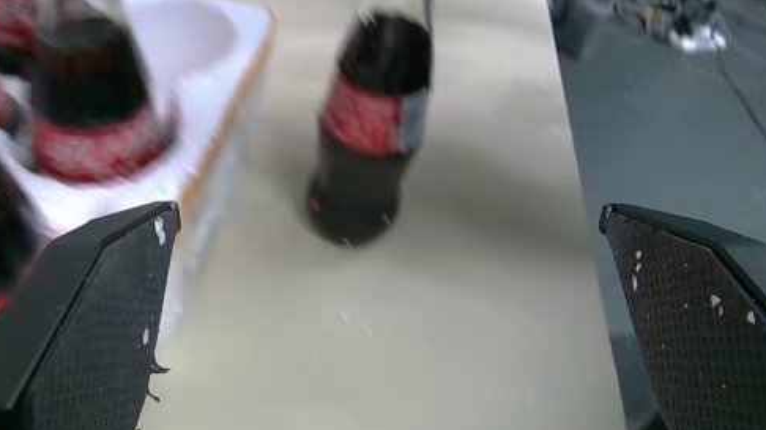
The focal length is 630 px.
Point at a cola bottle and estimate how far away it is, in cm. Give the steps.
Pixel: (377, 95)
Opposite edges: (335, 77), (429, 92)
Size in the image = sqrt((429 - 335)**2 + (92 - 77)**2) = 95 px
Actual size ~ 4.5 cm
Distance from the camera = focal length * actual size / size in the image = 630 * 4.5 / 95 = 29.8 cm
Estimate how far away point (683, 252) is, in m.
0.081
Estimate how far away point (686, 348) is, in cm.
7.9
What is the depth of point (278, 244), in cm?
34.0
